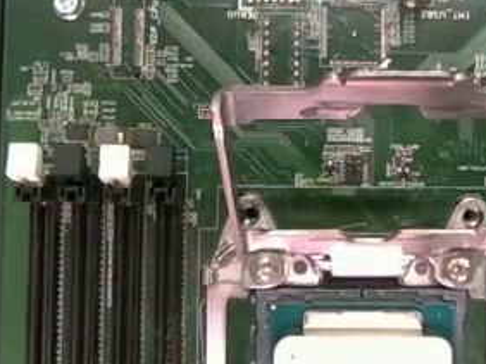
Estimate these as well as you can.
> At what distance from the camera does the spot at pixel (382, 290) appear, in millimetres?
~166 mm
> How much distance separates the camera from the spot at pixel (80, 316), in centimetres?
~17 cm
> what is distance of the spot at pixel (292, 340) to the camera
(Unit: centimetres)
~16 cm
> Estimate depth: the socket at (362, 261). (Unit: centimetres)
~17 cm
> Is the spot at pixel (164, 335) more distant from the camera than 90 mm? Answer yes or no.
yes
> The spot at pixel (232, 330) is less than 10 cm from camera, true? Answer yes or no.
no
